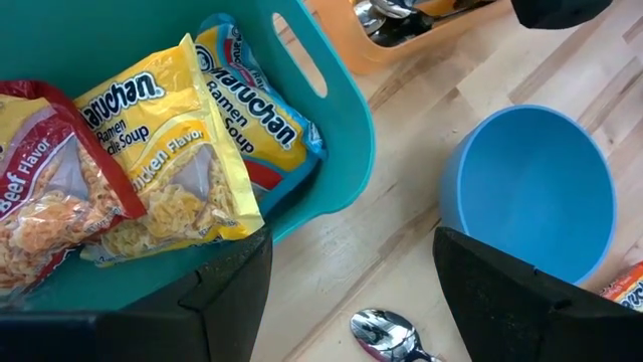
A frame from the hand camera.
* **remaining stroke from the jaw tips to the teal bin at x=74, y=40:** 11.4 cm
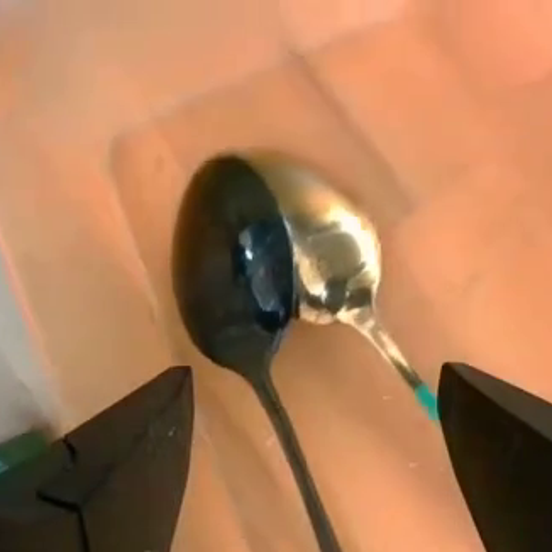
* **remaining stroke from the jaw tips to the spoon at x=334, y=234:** 6.7 cm
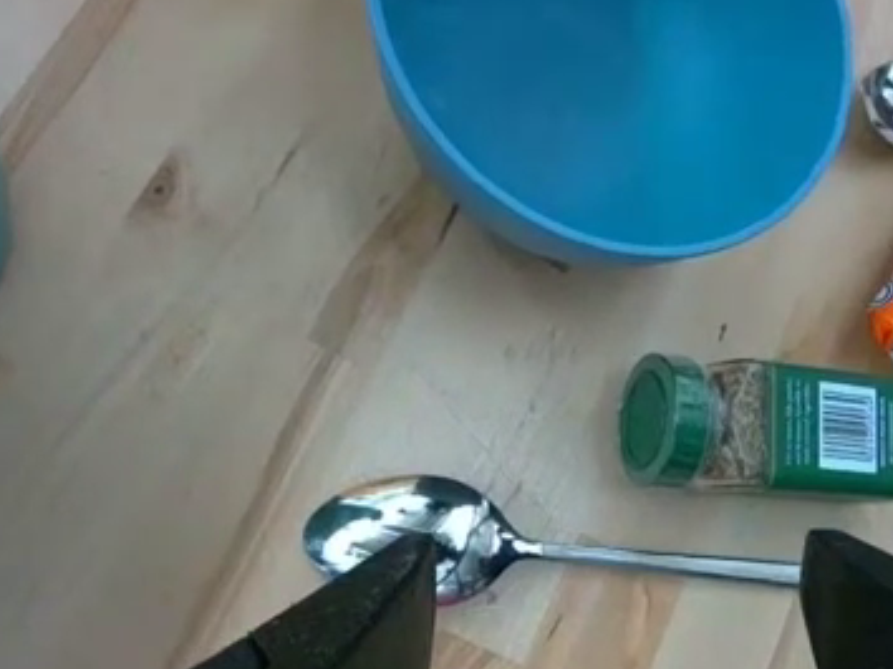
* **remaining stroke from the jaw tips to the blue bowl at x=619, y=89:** 22.5 cm
